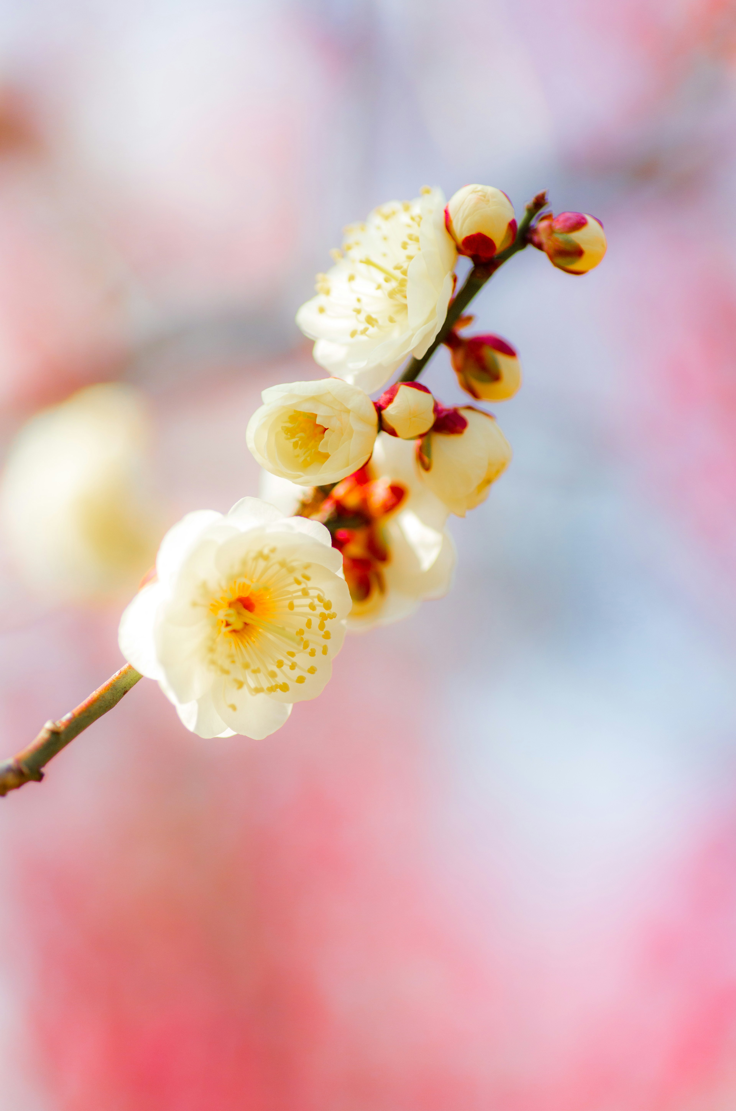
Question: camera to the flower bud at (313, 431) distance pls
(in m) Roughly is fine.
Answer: about 0.08 metres

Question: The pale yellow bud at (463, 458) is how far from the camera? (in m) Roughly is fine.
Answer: about 0.08 metres

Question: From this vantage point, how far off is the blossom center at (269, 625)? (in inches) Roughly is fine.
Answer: about 3 inches

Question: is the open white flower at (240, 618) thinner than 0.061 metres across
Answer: yes

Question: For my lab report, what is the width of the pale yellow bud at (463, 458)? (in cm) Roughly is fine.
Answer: about 1 centimetre

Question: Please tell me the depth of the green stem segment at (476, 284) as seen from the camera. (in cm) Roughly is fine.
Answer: about 8 centimetres

